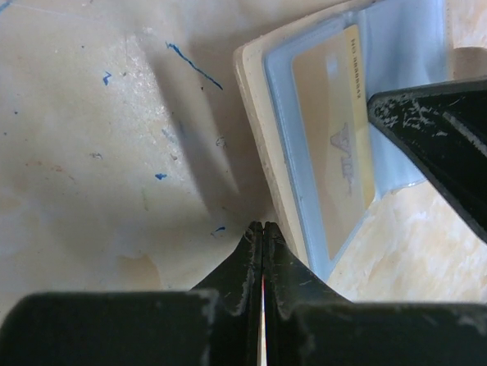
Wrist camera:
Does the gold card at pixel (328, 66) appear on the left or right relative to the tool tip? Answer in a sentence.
To center on the gold card, the arm must translate right.

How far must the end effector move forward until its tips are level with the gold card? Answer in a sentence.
Looking down the gripper's axis, the fingertips are behind the gold card by 50 mm.

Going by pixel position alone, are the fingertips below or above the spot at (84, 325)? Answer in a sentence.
In the picture, the fingertips are above the spot at (84, 325).

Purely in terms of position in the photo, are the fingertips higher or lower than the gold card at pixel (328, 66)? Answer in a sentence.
In the photo, the fingertips appear lower than the gold card at pixel (328, 66).

